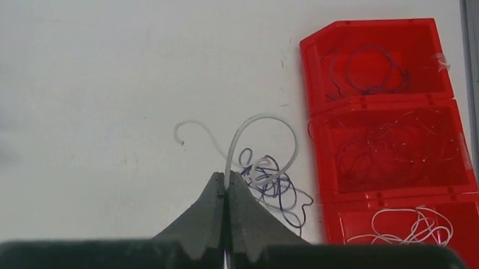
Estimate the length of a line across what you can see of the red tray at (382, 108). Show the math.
Actual size ≈ 18.5 cm
Edges: (317, 186), (468, 150)
Size in pixels = √((468 - 317)² + (186 - 150)²) = 155 px
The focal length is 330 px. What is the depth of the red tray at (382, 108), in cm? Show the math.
Depth = focal length · actual size / size in pixels = 330 · 18.5 / 155 = 39.4 cm
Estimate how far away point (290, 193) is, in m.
0.47
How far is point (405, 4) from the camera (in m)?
0.55
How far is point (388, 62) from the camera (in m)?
0.52
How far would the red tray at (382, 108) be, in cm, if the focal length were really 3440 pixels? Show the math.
Depth = focal length · actual size / size in pixels = 3440 · 18.5 / 155 = 410.6 cm
